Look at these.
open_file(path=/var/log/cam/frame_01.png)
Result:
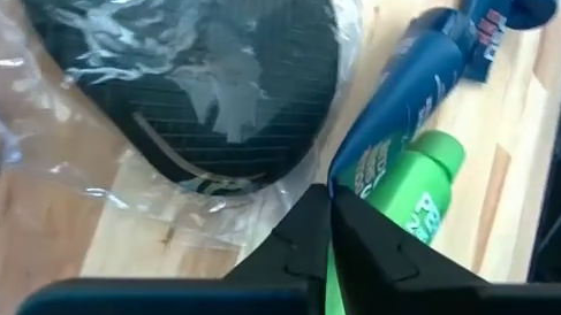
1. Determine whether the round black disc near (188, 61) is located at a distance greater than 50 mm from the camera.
yep
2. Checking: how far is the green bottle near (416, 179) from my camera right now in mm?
139 mm
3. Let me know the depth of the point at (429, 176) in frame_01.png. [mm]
142 mm
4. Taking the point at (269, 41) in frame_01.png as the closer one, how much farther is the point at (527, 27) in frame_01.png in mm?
106 mm
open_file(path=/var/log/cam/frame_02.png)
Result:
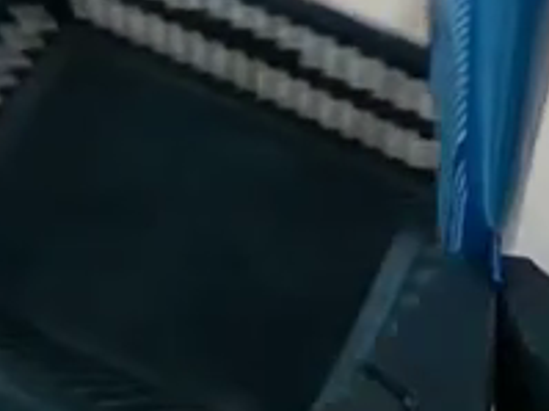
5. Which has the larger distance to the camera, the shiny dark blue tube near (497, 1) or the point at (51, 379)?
the point at (51, 379)
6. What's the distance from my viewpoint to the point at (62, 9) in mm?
273 mm
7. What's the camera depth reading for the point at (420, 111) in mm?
228 mm
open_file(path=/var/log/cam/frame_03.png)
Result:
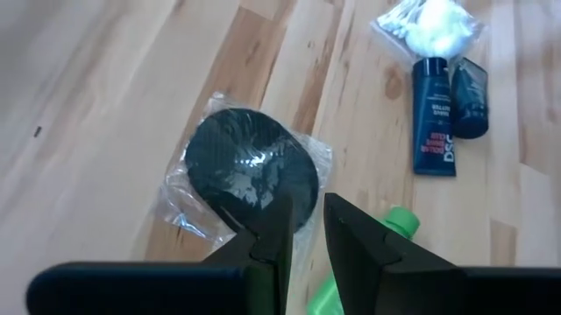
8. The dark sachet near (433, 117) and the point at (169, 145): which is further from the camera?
the dark sachet near (433, 117)
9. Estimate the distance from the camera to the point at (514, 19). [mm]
356 mm
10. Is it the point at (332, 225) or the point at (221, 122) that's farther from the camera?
the point at (221, 122)
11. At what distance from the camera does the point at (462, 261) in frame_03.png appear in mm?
231 mm
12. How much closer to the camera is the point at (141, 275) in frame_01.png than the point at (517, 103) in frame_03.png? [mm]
214 mm
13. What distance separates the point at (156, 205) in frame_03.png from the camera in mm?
173 mm
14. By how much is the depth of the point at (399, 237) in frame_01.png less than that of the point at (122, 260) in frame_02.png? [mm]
185 mm
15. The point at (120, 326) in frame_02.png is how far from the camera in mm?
251 mm
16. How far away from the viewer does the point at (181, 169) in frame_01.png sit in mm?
90 mm
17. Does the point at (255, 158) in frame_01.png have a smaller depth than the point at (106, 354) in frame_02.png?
yep
